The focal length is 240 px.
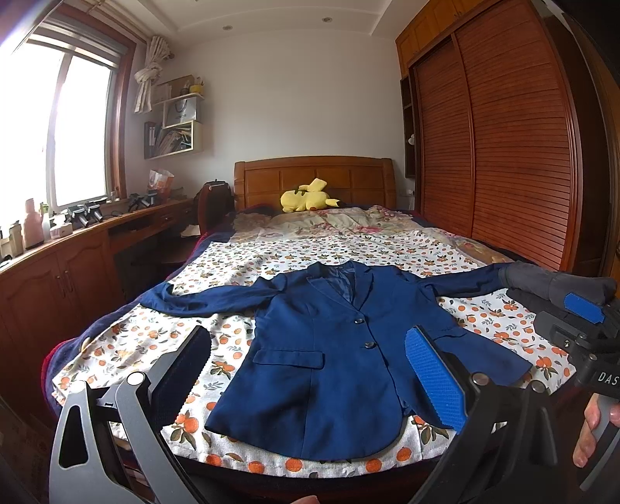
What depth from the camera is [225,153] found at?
2047mm

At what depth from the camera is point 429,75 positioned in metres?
1.235

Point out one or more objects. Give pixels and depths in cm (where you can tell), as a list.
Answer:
- wooden headboard [314,174]: 207.0 cm
- window [58,135]
- floral quilt [341,223]
- yellow plush toy [307,199]: 192.0 cm
- long wooden desk [78,248]

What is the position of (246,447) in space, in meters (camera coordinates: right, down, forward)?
(-0.081, 0.242, 0.233)

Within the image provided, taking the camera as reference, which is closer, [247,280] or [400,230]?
[247,280]

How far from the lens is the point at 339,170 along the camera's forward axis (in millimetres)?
2072

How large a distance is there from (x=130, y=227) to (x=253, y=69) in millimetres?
1893

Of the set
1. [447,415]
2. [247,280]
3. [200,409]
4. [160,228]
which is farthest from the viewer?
[160,228]

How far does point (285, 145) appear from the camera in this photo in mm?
2062

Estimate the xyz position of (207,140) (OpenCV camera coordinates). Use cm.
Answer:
(-100.4, -119.4, 199.0)

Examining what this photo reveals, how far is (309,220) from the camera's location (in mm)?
1776

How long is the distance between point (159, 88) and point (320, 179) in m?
1.992

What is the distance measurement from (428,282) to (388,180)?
5.633 feet

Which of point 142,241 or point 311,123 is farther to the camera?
point 311,123

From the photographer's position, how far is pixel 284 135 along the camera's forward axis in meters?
2.031

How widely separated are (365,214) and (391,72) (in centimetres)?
167.5

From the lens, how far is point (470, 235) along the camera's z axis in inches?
46.21

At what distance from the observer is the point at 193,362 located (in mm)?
88
